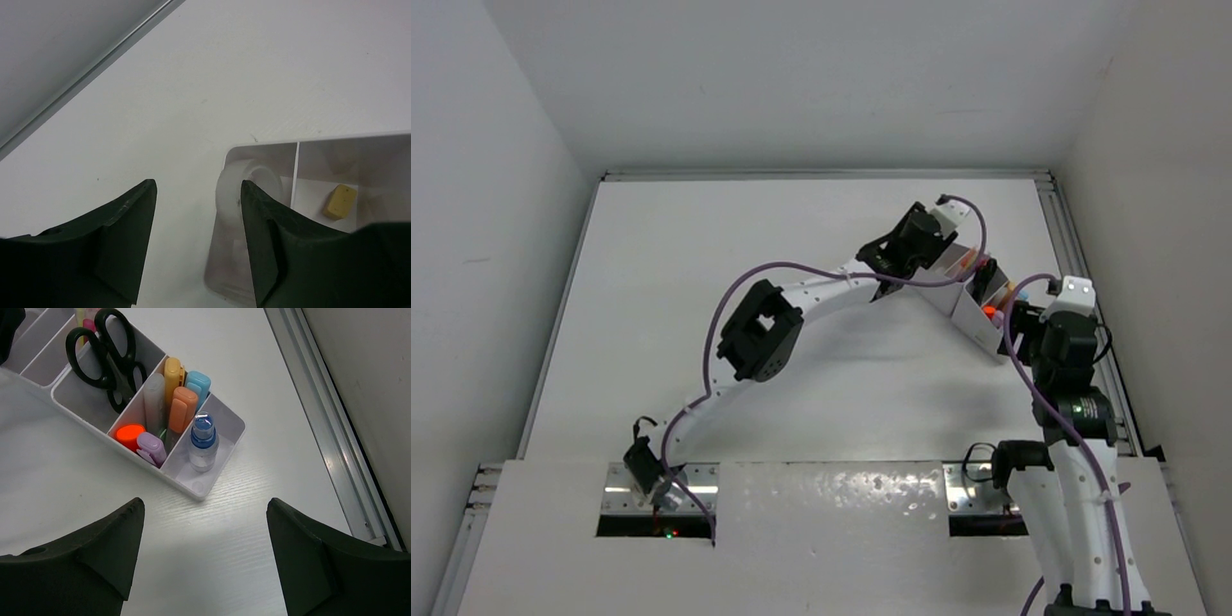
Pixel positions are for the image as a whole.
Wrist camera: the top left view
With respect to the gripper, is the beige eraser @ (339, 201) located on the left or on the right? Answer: right
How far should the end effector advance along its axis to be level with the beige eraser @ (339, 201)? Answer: 10 millimeters
